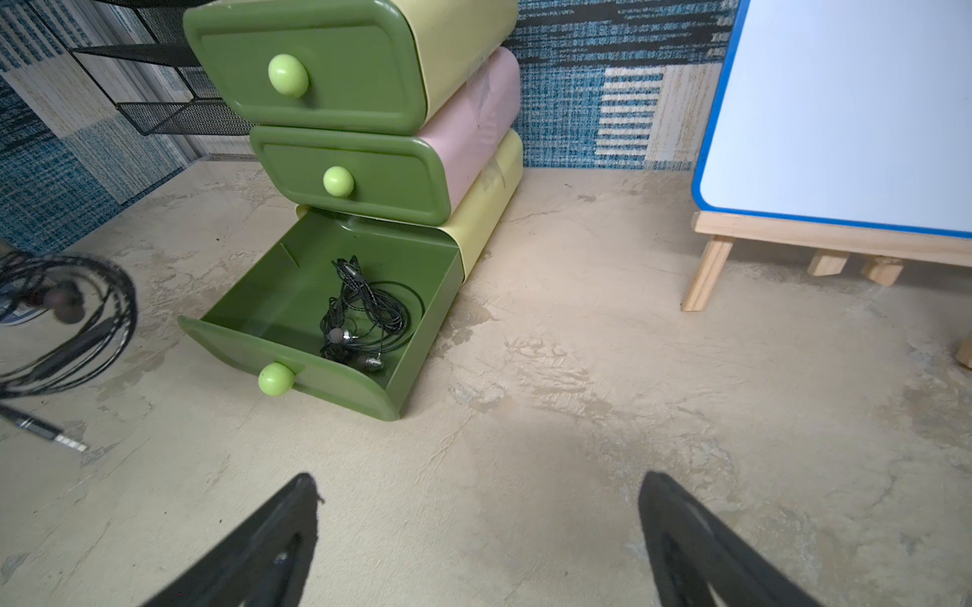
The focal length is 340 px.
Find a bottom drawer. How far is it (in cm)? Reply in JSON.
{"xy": [261, 325], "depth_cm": 34.7}
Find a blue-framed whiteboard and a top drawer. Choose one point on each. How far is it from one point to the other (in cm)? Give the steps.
Blue-framed whiteboard: at (838, 140), depth ≈ 22.1 cm
Top drawer: at (319, 64), depth ≈ 23.2 cm
Offset in the image plane ≈ 34.7 cm
Depth offset = 23.2 - 22.1 = 1.1 cm
Total distance = sqrt(offset in the image plane^2 + depth offset^2) = sqrt(34.7^2 + 1.1^2) = 34.7 cm
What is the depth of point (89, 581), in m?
0.225
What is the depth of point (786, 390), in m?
0.253
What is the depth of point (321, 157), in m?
0.295
